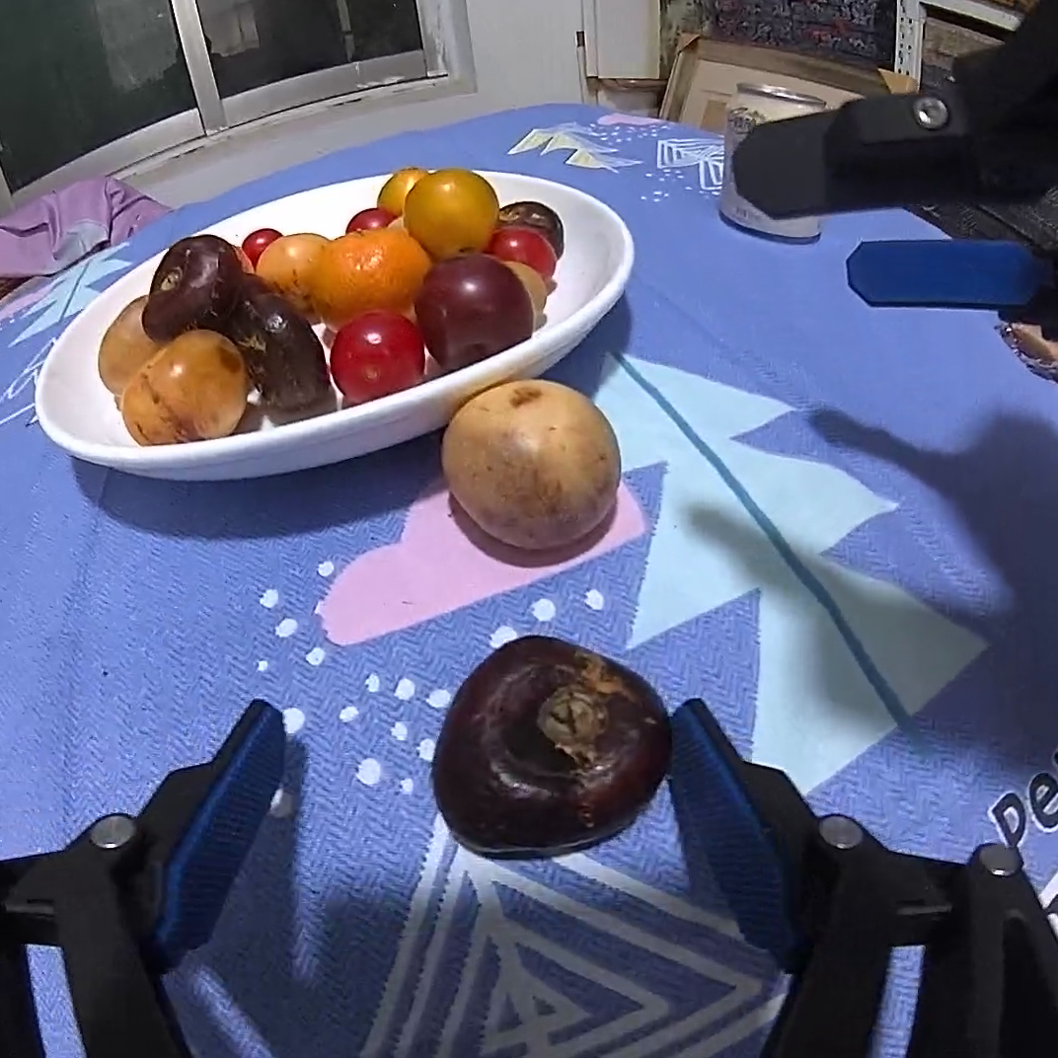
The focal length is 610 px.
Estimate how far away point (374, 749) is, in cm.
13.0
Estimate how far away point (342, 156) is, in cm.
46.2
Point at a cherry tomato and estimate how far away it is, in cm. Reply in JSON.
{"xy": [376, 351], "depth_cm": 17.3}
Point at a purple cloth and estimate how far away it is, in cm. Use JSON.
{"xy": [52, 231], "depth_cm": 74.5}
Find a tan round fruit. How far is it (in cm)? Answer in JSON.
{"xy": [530, 458], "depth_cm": 13.9}
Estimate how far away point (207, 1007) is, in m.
0.092
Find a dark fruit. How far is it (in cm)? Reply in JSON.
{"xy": [552, 752], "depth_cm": 10.5}
